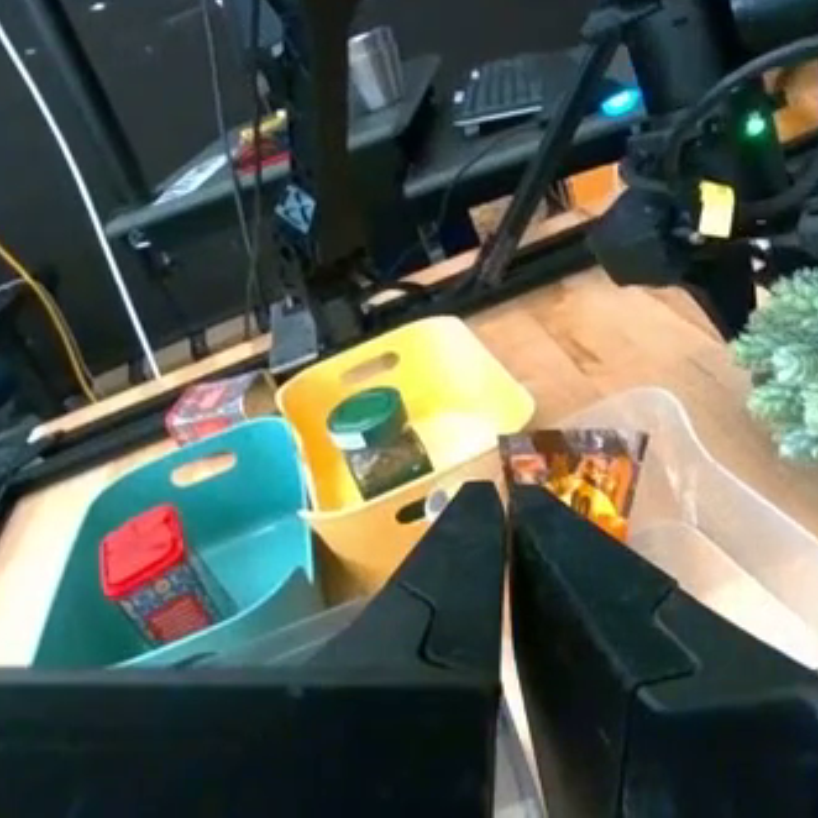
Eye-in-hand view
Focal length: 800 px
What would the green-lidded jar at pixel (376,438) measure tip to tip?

approx. 5.7 cm

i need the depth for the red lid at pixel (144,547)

approx. 44.4 cm

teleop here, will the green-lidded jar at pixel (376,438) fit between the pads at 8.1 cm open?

yes

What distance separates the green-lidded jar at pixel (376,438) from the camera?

approx. 43.0 cm

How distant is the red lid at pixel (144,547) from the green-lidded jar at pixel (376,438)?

approx. 14.5 cm

